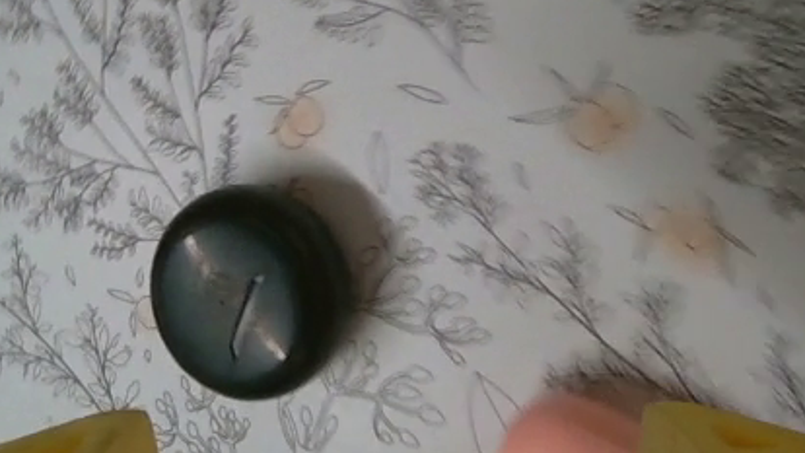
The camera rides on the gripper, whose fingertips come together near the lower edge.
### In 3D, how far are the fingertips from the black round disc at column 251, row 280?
0.08 metres

